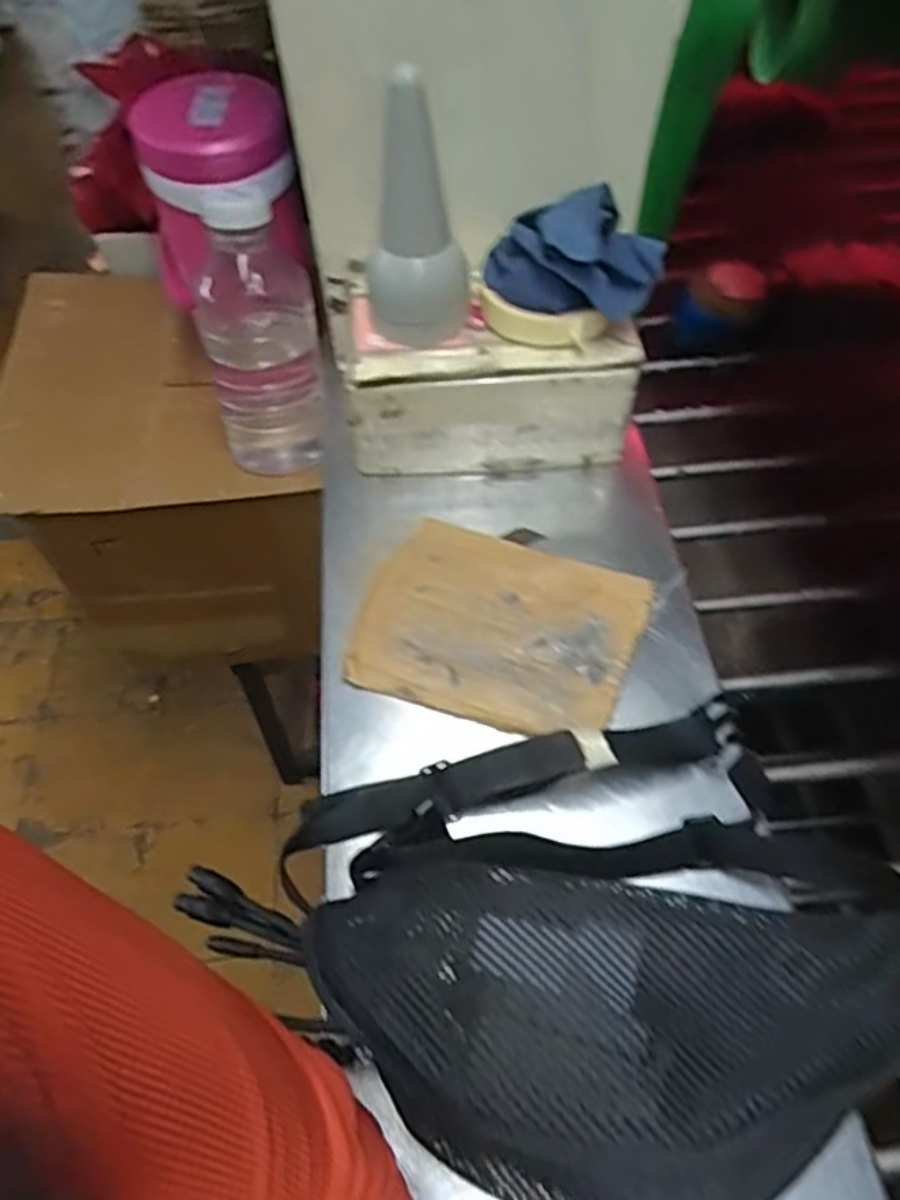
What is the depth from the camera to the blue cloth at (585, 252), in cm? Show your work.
Opposite edges: (486, 256), (665, 254)
Actual size across the view ≈ 11.1 cm
Apparent size = √((665 − 486)² + (256 − 254)²) = 179 px
Focal length ≈ 780 px
Distance from the camera = focal length × actual size / apparent size = 780 × 11.1 / 179 = 48.4 cm
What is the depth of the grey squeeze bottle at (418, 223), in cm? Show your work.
Opposite edges: (411, 65), (411, 348)
Actual size across the view ≈ 17.1 cm
Apparent size = 348 − 65 = 283 px
Distance from the camera = focal length × actual size / apparent size = 780 × 17.1 / 283 = 47.1 cm
